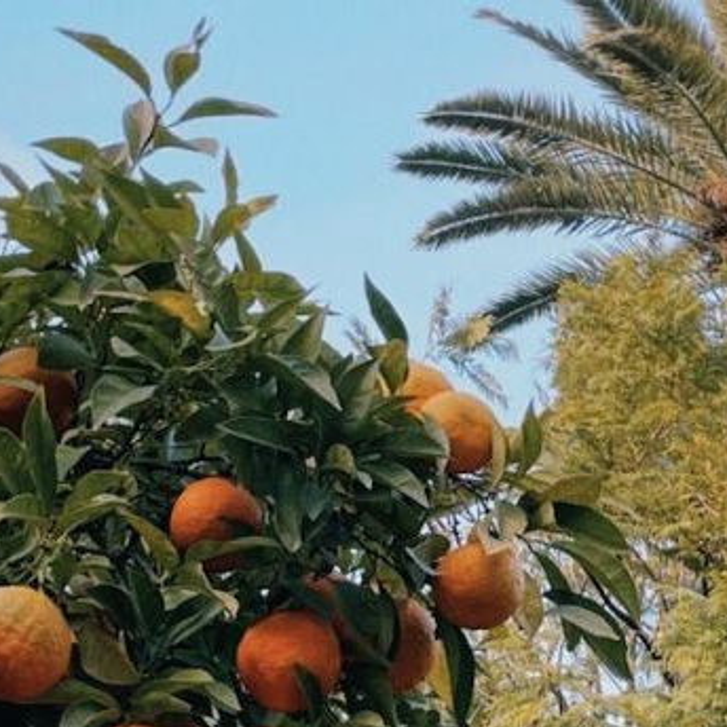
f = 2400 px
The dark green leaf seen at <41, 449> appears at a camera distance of 1.57 m.
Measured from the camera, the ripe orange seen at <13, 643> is 1.54 m away.
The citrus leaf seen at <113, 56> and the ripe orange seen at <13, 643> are 0.43 m apart.
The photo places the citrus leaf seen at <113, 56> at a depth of 1.68 m.
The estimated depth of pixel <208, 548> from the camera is 1.58 m.
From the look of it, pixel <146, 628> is 1.57 m from the camera.
